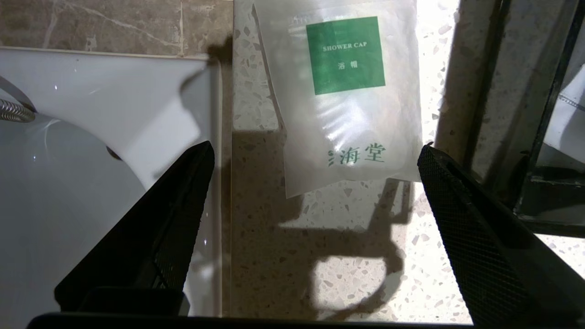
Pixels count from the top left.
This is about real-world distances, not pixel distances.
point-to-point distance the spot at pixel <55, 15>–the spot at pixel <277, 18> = 43.0cm.
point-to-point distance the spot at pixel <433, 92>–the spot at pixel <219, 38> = 32.1cm.
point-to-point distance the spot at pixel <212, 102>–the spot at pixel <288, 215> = 26.5cm.
